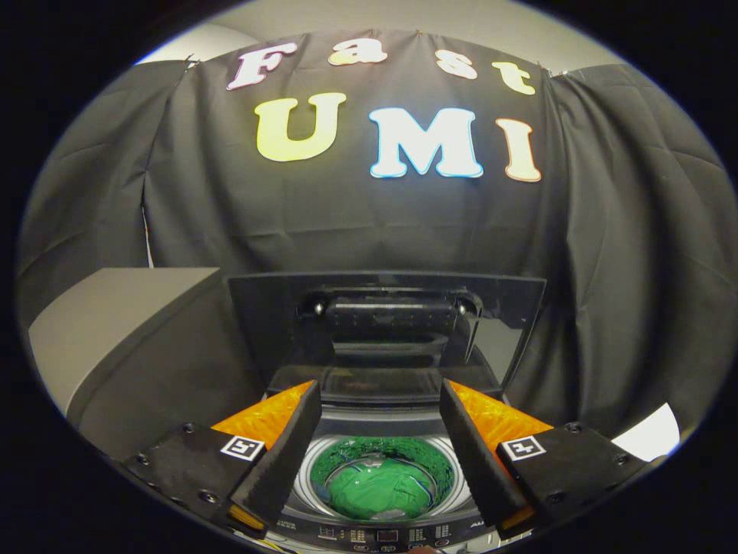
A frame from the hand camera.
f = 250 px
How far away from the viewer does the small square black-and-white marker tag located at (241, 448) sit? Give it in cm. Approximately 5.9 cm.
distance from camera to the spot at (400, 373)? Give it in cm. Approximately 29.5 cm.
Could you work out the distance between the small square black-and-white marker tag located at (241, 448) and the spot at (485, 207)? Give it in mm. Approximately 842 mm.
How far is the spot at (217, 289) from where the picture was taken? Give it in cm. Approximately 27.9 cm.
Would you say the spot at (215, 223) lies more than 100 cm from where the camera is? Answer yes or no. No.
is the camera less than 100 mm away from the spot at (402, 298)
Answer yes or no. No.
